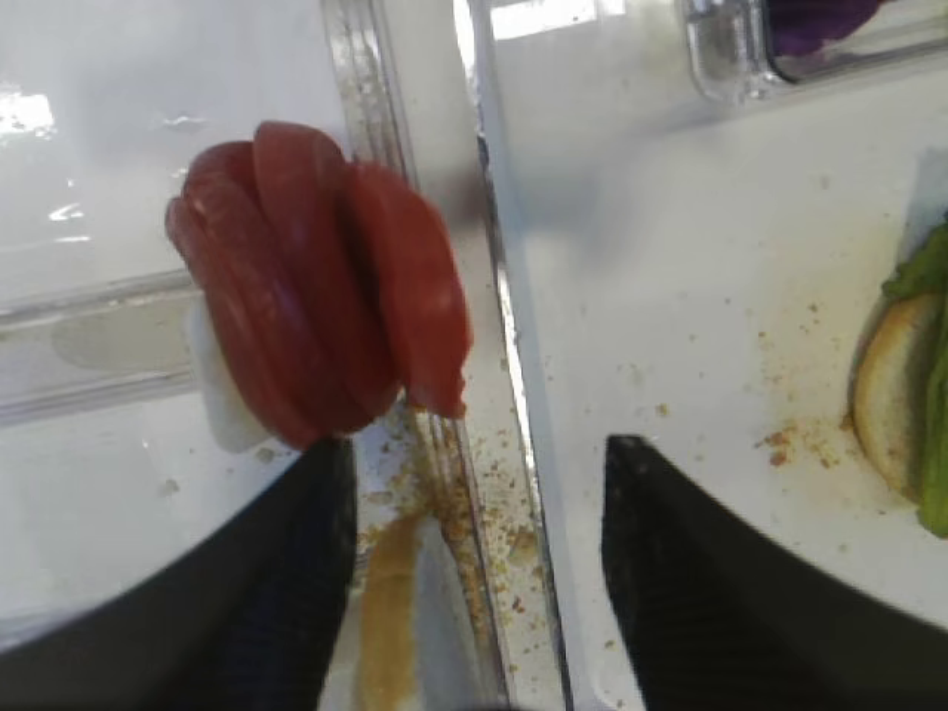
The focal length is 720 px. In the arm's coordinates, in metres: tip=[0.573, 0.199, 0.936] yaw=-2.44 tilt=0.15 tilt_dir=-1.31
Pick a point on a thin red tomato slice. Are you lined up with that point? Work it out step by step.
Thin red tomato slice: at (400, 230)
Where the gripper would land: (466, 408)
Offset right in the image ≈ -0.013 m
Offset up in the image ≈ 0.039 m
Image right, in the arm's axes = (cos(yaw), sin(yaw)) = (cos(-2.44), sin(-2.44)) = (-0.764, -0.645)
Image up, in the arm's axes = (-sin(yaw), cos(yaw)) = (0.645, -0.764)
Move = offset right × image right + offset up × image up = -0.013 × (-0.764, -0.645) + 0.039 × (0.645, -0.764) = (0.035, -0.021) m
Target = tip + move = (0.573, 0.199) + (0.035, -0.021) = (0.608, 0.178) m
Length of the move = √(0.035² + (-0.021)²) = 0.041 m
Lined up (within 0.02 m)? 0.041 ≥ 0.02, so no
